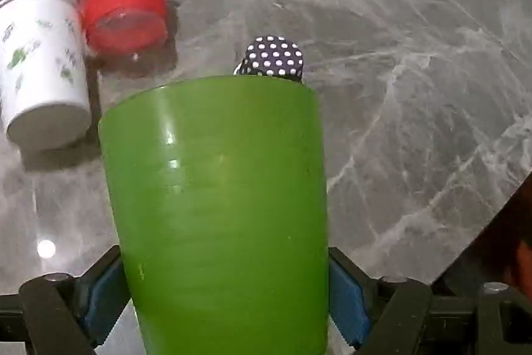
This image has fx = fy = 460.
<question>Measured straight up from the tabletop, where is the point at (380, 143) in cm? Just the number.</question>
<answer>0.0</answer>
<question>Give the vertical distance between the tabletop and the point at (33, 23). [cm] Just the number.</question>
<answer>6.2</answer>
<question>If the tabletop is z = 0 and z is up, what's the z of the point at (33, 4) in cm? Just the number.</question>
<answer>6.6</answer>
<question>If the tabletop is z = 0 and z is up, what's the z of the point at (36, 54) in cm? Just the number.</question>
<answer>5.7</answer>
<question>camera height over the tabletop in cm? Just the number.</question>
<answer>23.3</answer>
